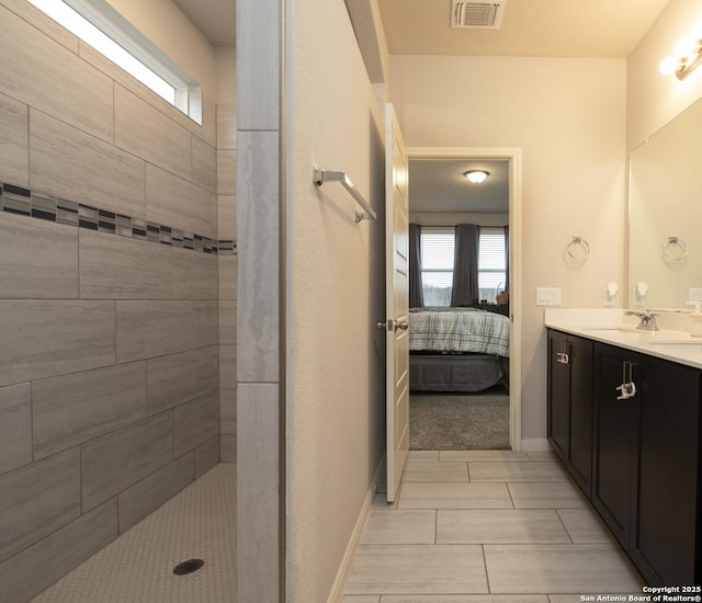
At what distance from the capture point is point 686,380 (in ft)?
3.97

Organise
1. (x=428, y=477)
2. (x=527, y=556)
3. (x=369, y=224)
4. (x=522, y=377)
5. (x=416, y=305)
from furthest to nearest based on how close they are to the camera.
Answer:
1. (x=416, y=305)
2. (x=522, y=377)
3. (x=428, y=477)
4. (x=369, y=224)
5. (x=527, y=556)

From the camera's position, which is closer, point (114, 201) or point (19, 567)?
point (19, 567)

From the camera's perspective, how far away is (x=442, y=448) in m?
2.99

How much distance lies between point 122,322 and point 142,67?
1.37 meters

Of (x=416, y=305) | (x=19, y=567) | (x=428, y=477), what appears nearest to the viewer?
(x=19, y=567)

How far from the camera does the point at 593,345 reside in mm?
1990

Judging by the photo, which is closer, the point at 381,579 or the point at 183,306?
the point at 381,579

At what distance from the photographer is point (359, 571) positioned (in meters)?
1.64

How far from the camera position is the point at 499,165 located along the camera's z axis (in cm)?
531

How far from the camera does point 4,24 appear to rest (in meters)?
1.45

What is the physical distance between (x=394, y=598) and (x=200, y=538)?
0.88 meters

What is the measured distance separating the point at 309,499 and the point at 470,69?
9.56 ft

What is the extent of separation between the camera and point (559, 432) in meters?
2.60

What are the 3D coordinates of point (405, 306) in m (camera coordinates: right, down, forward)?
(0.33, 0.03, 2.67)

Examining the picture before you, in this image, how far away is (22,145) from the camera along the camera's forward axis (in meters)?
1.50

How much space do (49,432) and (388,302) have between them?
1451 millimetres

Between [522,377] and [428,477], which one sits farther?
[522,377]

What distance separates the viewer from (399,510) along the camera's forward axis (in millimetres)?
2137

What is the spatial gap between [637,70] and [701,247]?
1.36m

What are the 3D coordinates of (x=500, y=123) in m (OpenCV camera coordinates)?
(1.01, -1.20, 2.98)

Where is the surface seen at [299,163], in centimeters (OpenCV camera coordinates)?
(-12, -33, 107)

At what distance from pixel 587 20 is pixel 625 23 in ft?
0.80
